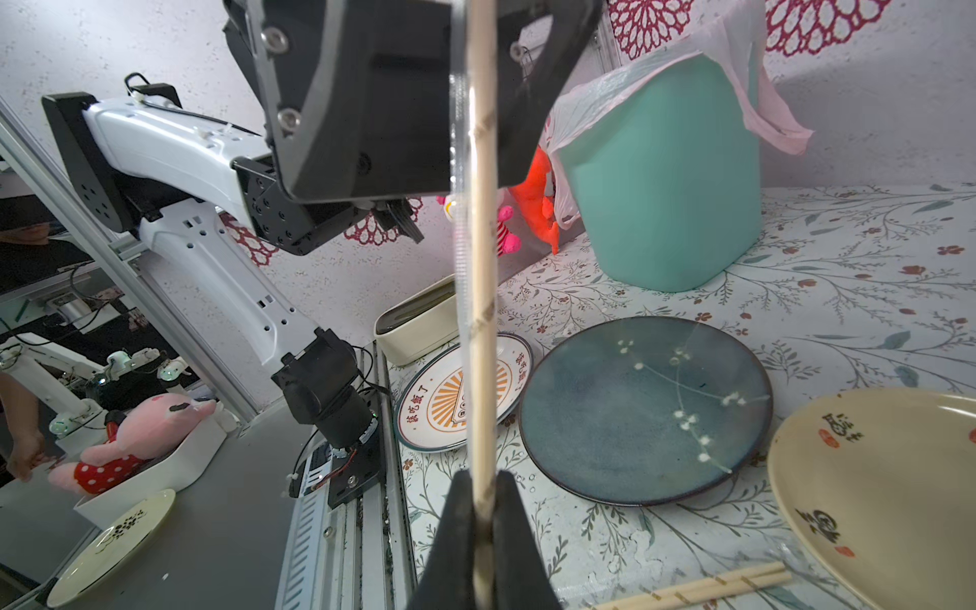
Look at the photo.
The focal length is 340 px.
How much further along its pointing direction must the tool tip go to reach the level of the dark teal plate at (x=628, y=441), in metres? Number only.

0.15

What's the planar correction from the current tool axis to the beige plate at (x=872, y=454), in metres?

0.25 to the right; 0.09 down

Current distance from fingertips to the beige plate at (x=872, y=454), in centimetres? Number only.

28

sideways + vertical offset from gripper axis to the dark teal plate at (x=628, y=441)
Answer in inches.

5 to the right; 6 down

